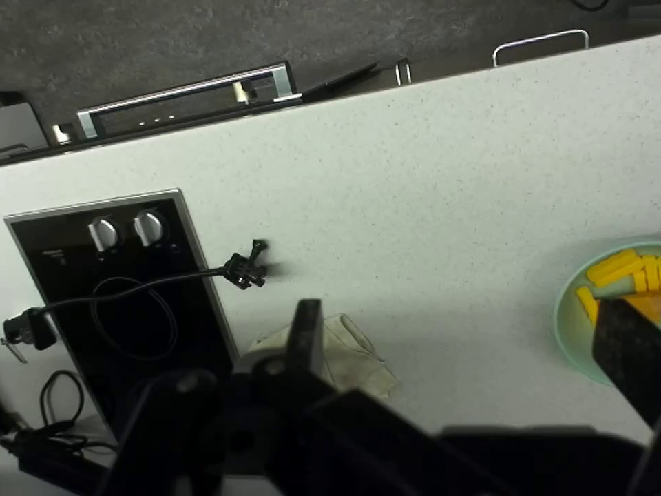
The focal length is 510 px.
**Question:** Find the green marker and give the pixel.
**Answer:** No green marker in view, so I can't say.

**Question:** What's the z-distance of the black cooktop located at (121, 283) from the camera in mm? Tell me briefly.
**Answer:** Looks like 751 millimetres.

